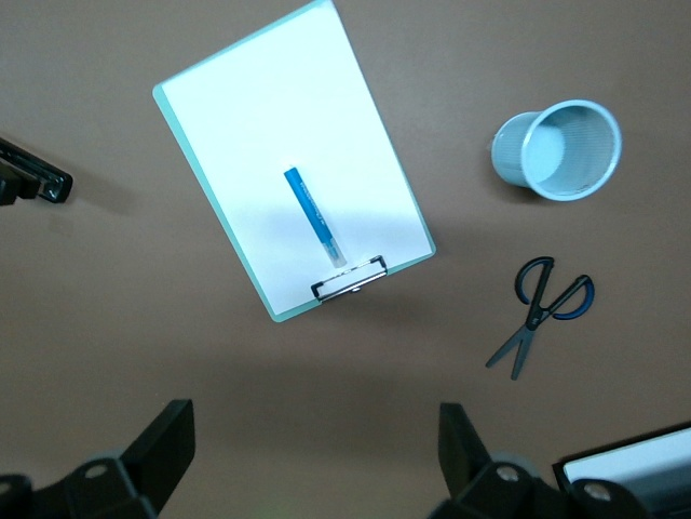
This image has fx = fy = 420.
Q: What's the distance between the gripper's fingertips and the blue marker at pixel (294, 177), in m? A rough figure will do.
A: 0.35
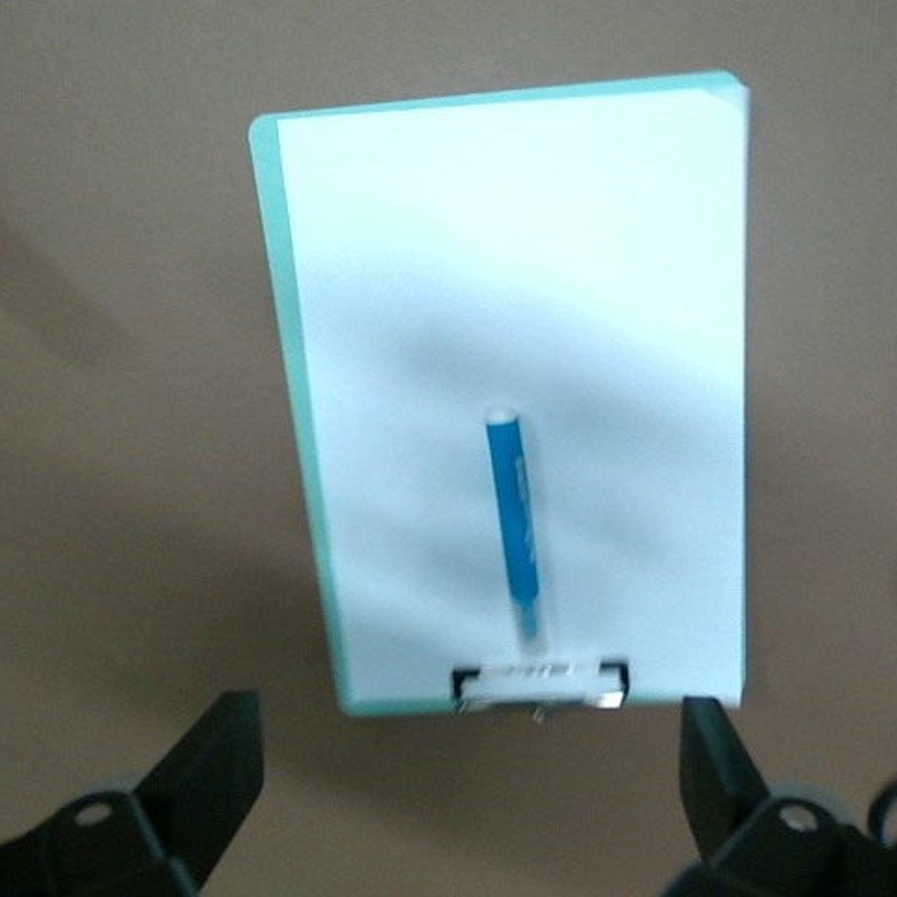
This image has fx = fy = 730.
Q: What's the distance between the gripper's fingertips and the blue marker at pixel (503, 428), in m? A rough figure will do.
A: 0.20
